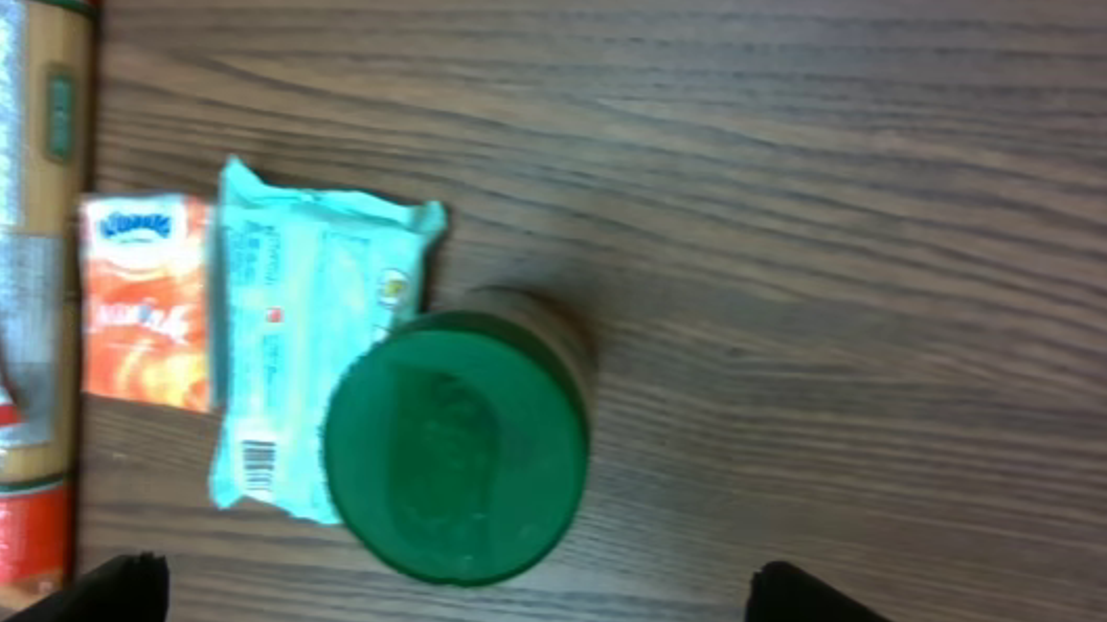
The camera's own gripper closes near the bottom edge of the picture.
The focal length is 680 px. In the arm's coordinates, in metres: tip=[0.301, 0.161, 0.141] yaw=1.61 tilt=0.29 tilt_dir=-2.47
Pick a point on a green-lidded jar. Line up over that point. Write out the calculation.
Green-lidded jar: at (457, 421)
Where the gripper would land: (509, 442)
Gap right in the picture ≈ -0.013 m
Gap up in the picture ≈ 0.004 m
Picture right, in the arm's axes = (cos(yaw), sin(yaw)) = (cos(1.61), sin(1.61)) = (-0.039, 0.999)
Picture up, in the arm's axes = (-sin(yaw), cos(yaw)) = (-0.999, -0.039)
Move = gap right * picture right + gap up * picture up = -0.013 * (-0.039, 0.999) + 0.004 * (-0.999, -0.039) = (-0.003, -0.013) m
Goal = tip + move = (0.301, 0.161) + (-0.003, -0.013) = (0.298, 0.148) m
Distance to move = sqrt((-0.003)^2 + (-0.013)^2) = 0.013 m
Already lined up (within 0.02 m)? 0.013 < 0.02, so yes
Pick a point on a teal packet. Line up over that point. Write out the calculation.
Teal packet: at (319, 254)
Where the gripper would land: (509, 442)
Gap right in the picture ≈ -0.069 m
Gap up in the picture ≈ 0.039 m
Picture right, in the arm's axes = (cos(yaw), sin(yaw)) = (cos(1.61), sin(1.61)) = (-0.039, 0.999)
Picture up, in the arm's axes = (-sin(yaw), cos(yaw)) = (-0.999, -0.039)
Move = gap right * picture right + gap up * picture up = -0.069 * (-0.039, 0.999) + 0.039 * (-0.999, -0.039) = (-0.036, -0.070) m
Goal = tip + move = (0.301, 0.161) + (-0.036, -0.070) = (0.265, 0.091) m
Distance to move = sqrt((-0.036)^2 + (-0.070)^2) = 0.079 m
Already lined up (within 0.02 m)? 0.079 >= 0.02, so no
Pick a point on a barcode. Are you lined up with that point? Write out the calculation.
Barcode: at (258, 451)
Where the gripper would land: (509, 442)
Gap right in the picture ≈ -0.096 m
Gap up in the picture ≈ -0.031 m
Picture right, in the arm's axes = (cos(yaw), sin(yaw)) = (cos(1.61), sin(1.61)) = (-0.039, 0.999)
Picture up, in the arm's axes = (-sin(yaw), cos(yaw)) = (-0.999, -0.039)
Move = gap right * picture right + gap up * picture up = -0.096 * (-0.039, 0.999) + (-0.031) * (-0.999, -0.039) = (0.035, -0.095) m
Goal = tip + move = (0.301, 0.161) + (0.035, -0.095) = (0.336, 0.066) m
Distance to move = sqrt(0.035^2 + (-0.095)^2) = 0.101 m
Lined up (within 0.02 m)? 0.101 >= 0.02, so no
